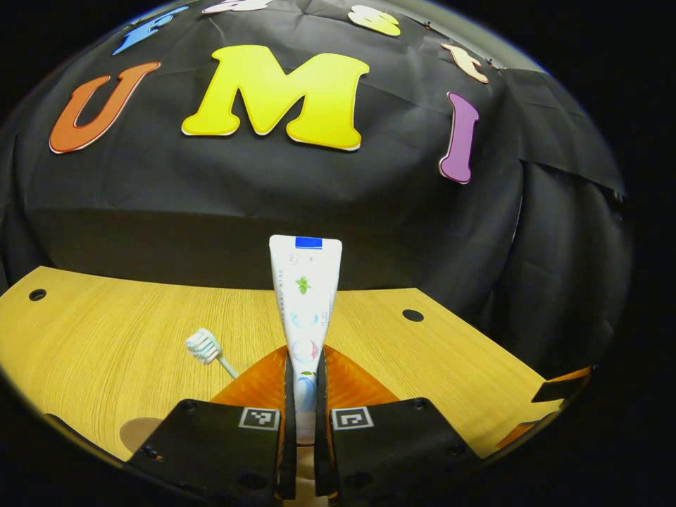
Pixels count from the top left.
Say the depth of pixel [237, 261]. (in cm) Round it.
about 44 cm
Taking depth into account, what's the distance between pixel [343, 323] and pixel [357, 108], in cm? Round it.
about 51 cm
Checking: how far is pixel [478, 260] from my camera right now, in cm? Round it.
about 72 cm
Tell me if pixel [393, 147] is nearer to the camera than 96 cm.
yep
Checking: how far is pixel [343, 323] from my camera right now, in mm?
about 412 mm
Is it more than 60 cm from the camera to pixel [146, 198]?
nope
